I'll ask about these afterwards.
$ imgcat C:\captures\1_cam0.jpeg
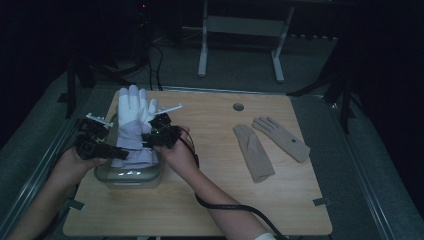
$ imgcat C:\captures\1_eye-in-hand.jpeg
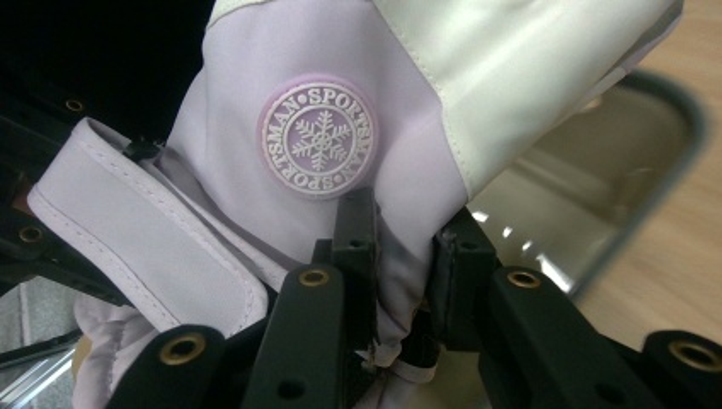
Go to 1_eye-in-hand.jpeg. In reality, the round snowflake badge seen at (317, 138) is 27 mm wide.
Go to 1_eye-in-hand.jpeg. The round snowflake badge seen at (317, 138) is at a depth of 89 mm.
